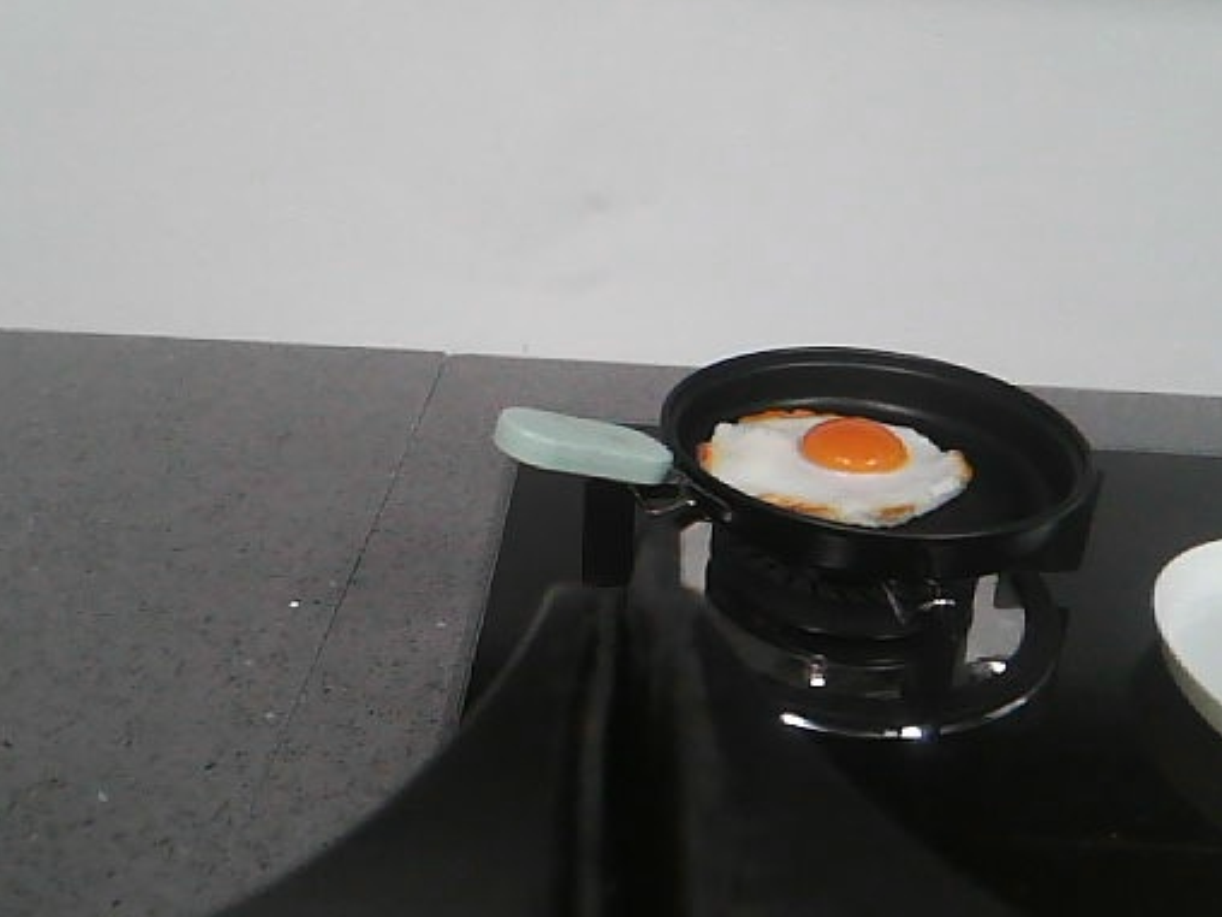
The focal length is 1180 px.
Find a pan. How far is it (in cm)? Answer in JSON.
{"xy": [1023, 460], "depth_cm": 47.9}
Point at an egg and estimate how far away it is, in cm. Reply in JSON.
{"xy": [867, 472], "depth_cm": 45.9}
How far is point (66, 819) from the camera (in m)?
0.375
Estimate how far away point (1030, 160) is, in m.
0.696
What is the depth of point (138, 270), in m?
0.730
